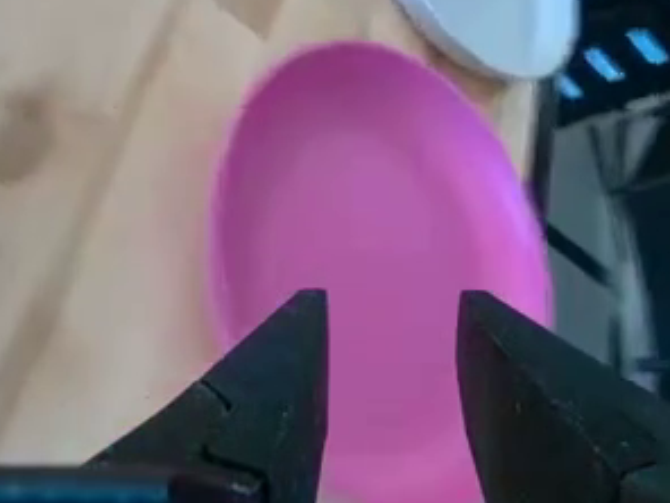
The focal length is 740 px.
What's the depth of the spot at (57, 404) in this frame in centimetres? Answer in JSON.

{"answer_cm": 22.8}

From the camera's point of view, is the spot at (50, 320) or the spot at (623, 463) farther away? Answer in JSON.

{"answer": "spot at (50, 320)"}

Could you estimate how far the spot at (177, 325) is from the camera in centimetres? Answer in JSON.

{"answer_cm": 26.0}

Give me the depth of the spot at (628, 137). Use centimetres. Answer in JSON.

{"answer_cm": 246.1}

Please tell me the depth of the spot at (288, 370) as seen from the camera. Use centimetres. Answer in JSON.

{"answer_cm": 7.8}

